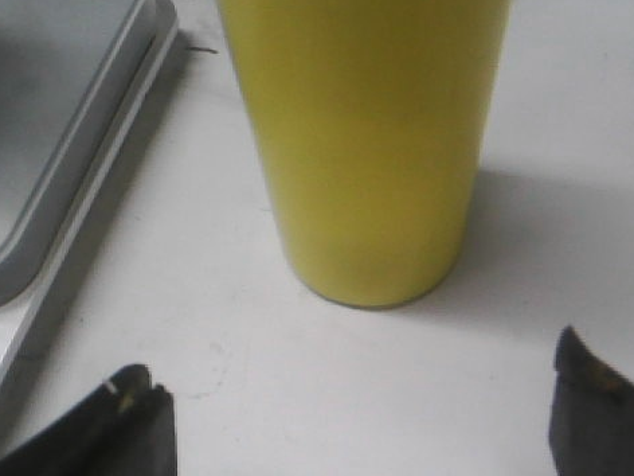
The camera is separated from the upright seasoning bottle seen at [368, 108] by 13.5 centimeters.
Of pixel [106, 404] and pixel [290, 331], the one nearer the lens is pixel [106, 404].
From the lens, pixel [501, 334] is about 20.7 centimeters away.
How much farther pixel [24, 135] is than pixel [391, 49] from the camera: 9.5 centimeters.
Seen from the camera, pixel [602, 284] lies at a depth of 21.3 centimeters.
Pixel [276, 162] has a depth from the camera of 16.7 centimeters.
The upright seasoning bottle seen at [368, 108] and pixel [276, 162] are 3.9 centimeters apart.
